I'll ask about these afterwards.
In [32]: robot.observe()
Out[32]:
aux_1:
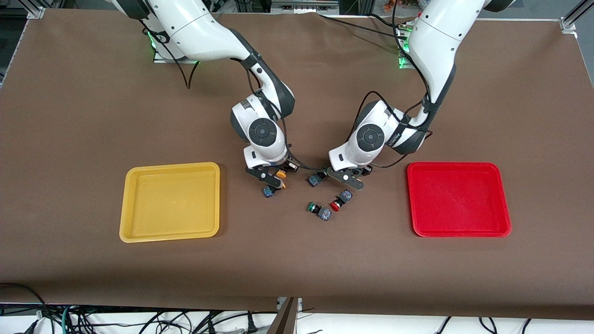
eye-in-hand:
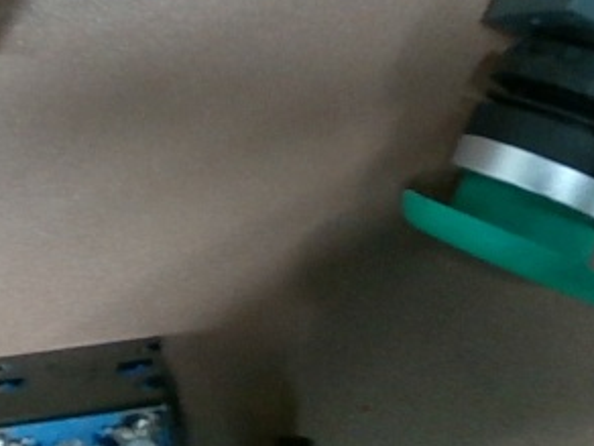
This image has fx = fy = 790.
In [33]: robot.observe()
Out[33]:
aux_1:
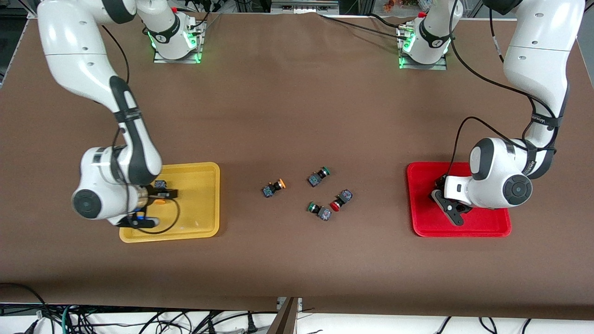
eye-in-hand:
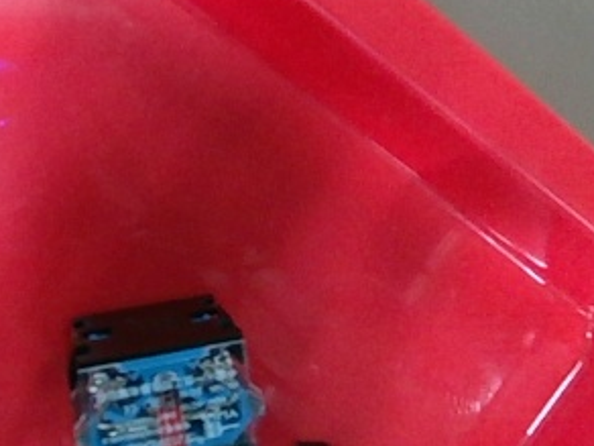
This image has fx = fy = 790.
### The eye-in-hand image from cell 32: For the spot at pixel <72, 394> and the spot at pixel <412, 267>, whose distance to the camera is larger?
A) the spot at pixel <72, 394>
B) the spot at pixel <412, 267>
B) the spot at pixel <412, 267>

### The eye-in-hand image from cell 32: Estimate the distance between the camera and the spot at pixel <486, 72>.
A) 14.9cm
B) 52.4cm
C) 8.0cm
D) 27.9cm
A) 14.9cm

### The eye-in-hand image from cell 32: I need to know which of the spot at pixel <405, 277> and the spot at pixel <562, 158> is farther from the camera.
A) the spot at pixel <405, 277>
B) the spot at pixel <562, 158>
A) the spot at pixel <405, 277>

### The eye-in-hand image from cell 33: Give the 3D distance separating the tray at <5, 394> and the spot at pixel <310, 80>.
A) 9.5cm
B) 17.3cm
A) 9.5cm

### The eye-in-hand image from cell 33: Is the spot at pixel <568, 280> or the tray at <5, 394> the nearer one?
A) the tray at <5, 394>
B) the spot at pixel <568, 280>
A) the tray at <5, 394>

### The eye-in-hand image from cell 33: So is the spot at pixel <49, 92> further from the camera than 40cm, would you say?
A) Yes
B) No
B) No

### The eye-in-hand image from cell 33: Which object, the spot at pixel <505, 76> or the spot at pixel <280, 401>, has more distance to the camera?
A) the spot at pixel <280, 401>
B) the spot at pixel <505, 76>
A) the spot at pixel <280, 401>

